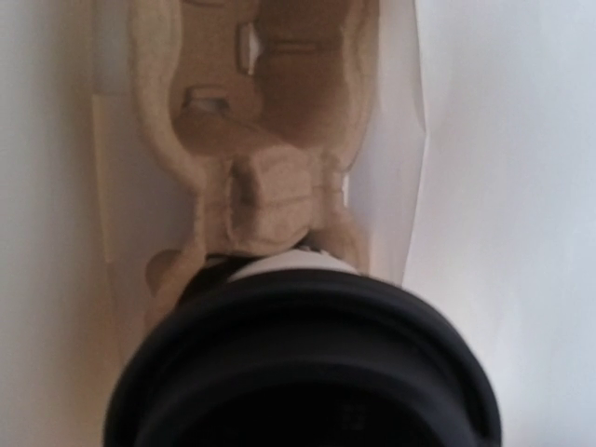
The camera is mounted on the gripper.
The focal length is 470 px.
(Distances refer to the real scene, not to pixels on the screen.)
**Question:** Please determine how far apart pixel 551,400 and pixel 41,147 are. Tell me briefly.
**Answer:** Approximately 0.33m.

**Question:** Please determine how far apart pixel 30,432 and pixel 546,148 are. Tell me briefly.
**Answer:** Approximately 0.30m.

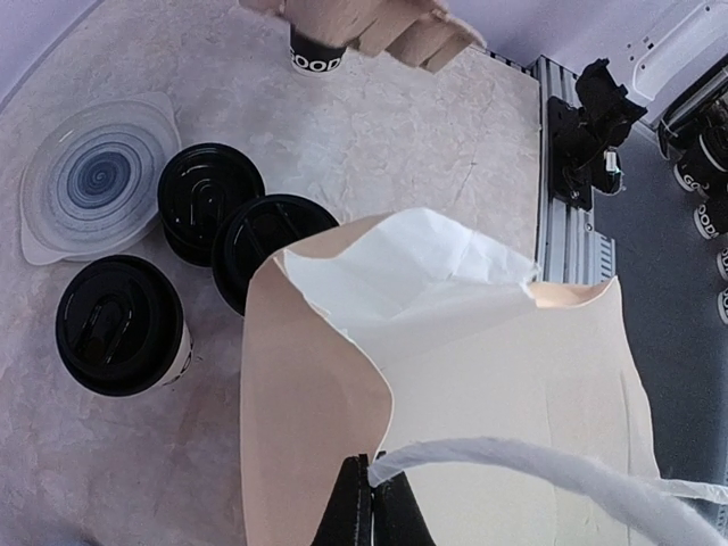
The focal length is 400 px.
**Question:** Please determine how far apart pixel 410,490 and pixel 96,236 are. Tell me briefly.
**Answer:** Approximately 0.37m.

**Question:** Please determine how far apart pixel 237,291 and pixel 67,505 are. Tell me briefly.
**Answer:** Approximately 0.26m.

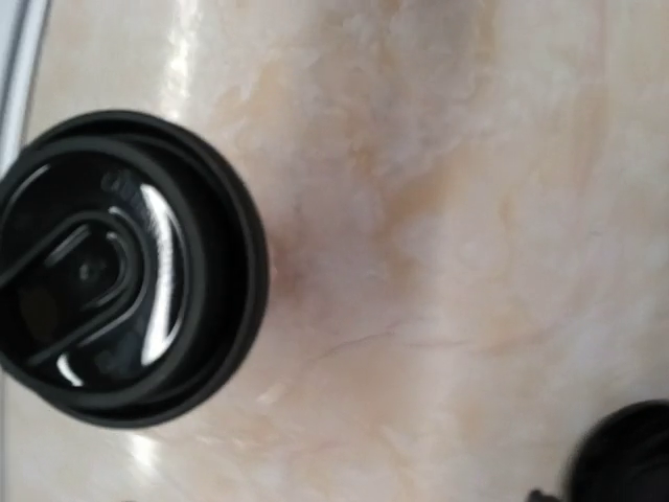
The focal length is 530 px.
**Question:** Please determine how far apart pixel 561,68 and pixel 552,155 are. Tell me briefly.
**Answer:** Approximately 0.05m.

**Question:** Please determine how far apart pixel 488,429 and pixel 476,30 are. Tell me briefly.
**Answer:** Approximately 0.20m.

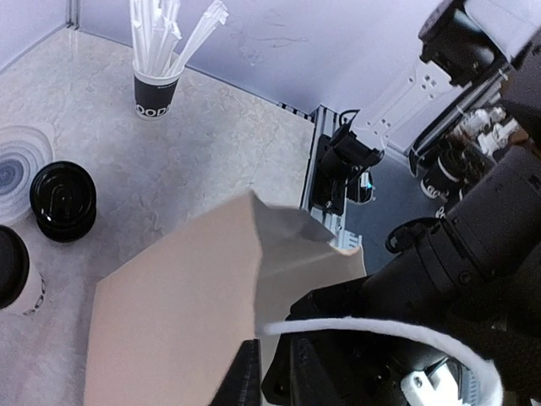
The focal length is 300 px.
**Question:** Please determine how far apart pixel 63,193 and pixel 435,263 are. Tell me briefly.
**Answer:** Approximately 0.39m.

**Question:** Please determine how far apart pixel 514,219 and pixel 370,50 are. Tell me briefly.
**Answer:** Approximately 0.62m.

